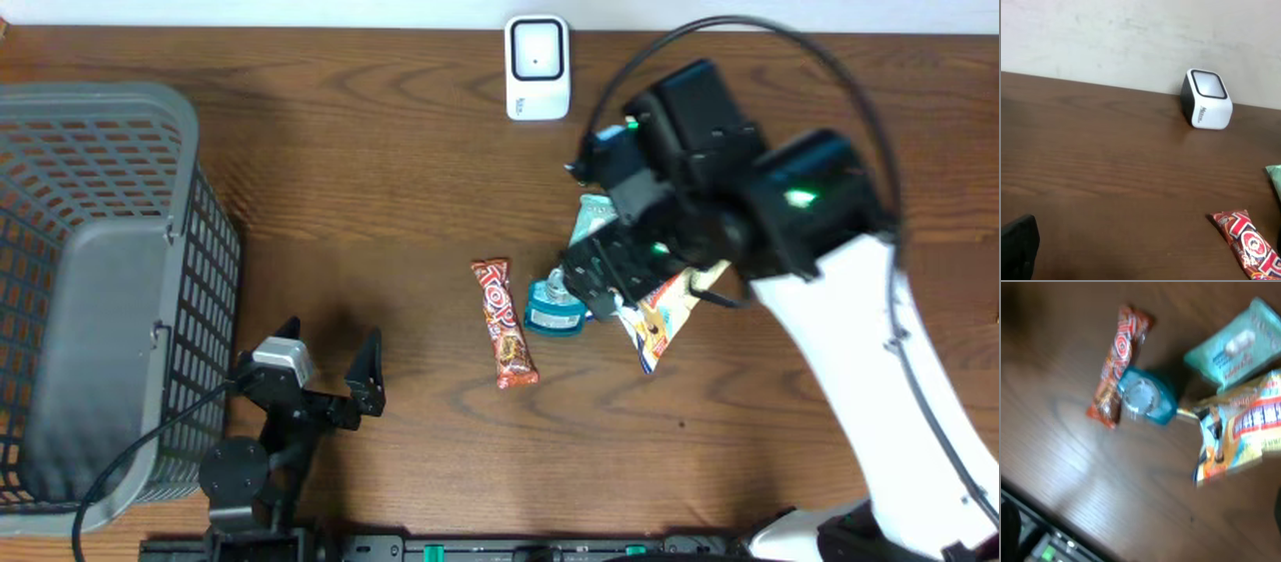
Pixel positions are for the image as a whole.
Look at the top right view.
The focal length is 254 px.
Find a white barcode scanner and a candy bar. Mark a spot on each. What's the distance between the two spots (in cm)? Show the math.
White barcode scanner: pixel (1206, 99), depth ≈ 49.9 cm
Candy bar: pixel (1253, 245), depth ≈ 27.6 cm
Difference across the image ≈ 19.7 cm
Depth difference = 49.9 − 27.6 = 22.3 cm
Total distance = √(difference across the image² + depth difference²) = √(19.7² + 22.3²) = 29.8 cm
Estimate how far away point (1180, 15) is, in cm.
54.0
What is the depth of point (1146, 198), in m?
0.329
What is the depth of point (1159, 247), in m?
0.274
